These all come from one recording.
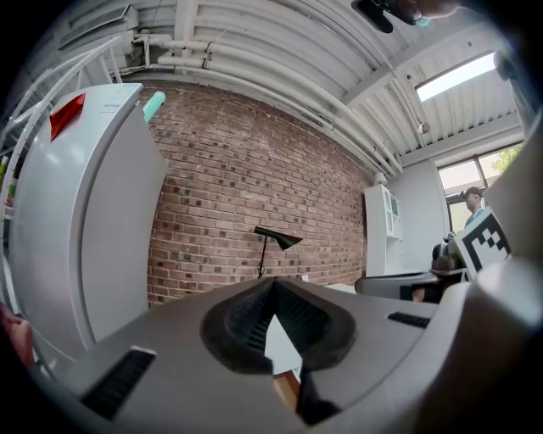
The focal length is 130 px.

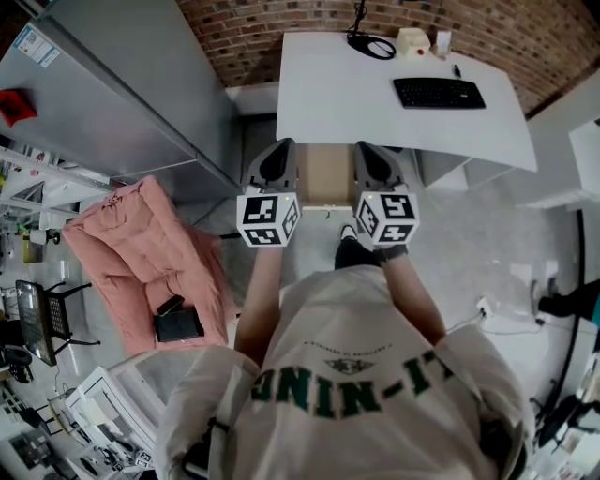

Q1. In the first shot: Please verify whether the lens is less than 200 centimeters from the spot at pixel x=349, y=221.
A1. yes

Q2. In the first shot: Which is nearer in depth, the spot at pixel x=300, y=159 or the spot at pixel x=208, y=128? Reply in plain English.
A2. The spot at pixel x=208, y=128, by the look of it.

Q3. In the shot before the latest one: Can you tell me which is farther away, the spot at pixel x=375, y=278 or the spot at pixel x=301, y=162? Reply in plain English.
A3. The spot at pixel x=301, y=162 is the more distant one.

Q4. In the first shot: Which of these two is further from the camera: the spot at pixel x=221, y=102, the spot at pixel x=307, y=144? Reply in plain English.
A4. Probably the spot at pixel x=307, y=144.

